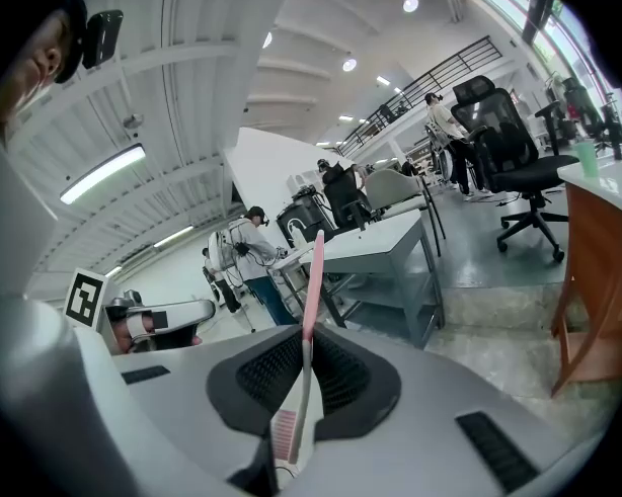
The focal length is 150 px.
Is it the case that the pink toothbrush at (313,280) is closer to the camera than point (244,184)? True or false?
true
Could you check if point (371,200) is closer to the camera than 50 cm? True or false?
false
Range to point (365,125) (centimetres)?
roughly 467.3 cm
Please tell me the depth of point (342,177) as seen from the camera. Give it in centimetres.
roughly 157.6 cm
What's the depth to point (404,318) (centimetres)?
roughly 84.1 cm
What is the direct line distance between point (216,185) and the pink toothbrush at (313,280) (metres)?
roughly 3.898 m
